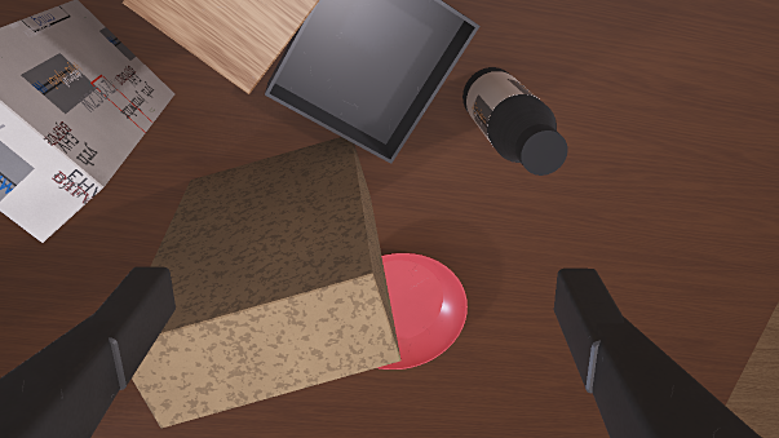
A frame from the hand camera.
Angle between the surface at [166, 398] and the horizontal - 0°
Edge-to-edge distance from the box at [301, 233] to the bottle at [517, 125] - 10 centimetres
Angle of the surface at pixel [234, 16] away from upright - 90°
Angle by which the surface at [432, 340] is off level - 44°
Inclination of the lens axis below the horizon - 63°
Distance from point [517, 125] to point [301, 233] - 16 centimetres
